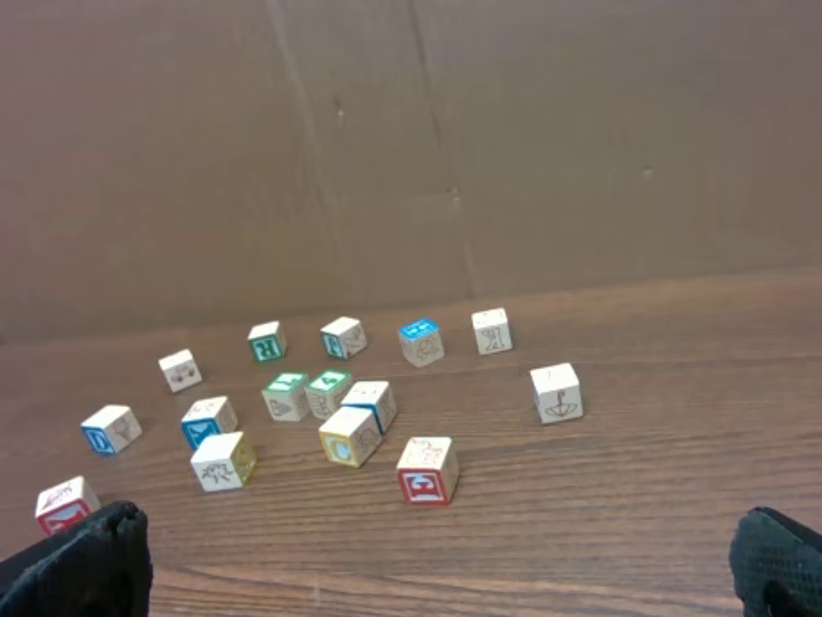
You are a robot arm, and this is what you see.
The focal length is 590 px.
Q: Determine whether the blue-edged cube located at (211, 420) is within 100 cm of the end-effector fingertips.
A: Yes.
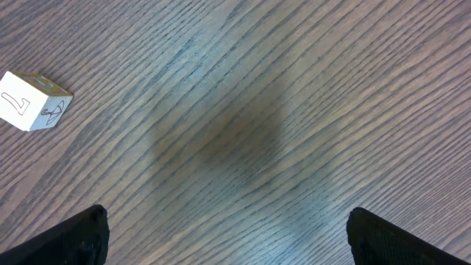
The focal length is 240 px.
Q: Determine whether the cube located at (34, 100) is within 40 cm of the end-effector fingertips.
A: Yes.
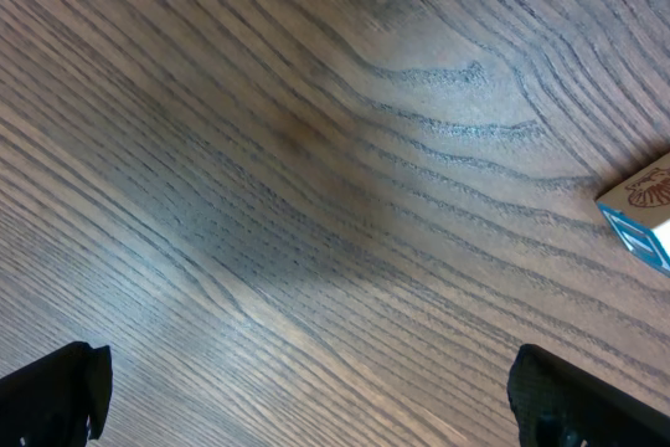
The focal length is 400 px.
Q: Determine whether the cube located at (644, 206) is within 18 cm of the end-effector fingertips.
A: Yes.
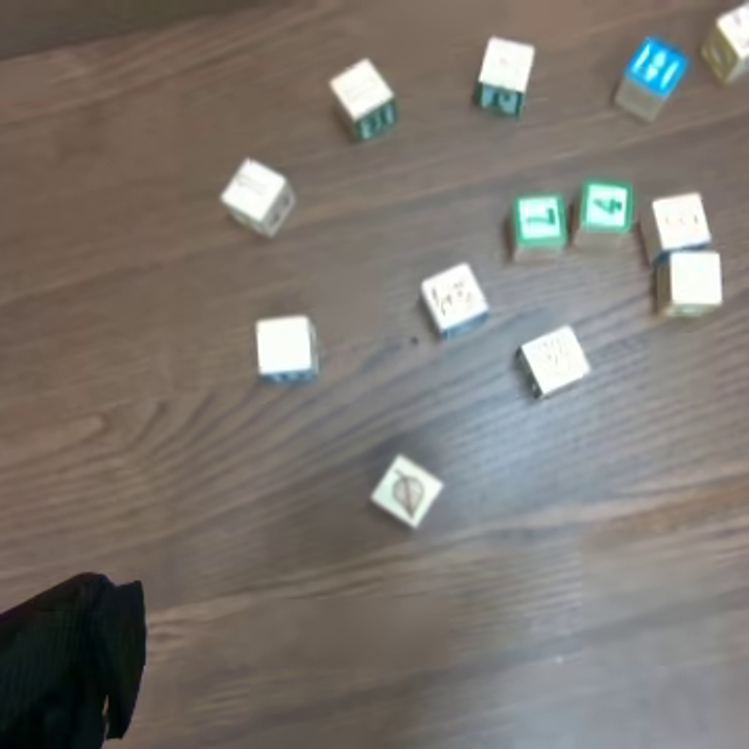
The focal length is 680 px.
Q: Determine whether the teal-edged cube located at (539, 231) is within 13 cm of the end-effector fingertips.
A: No.
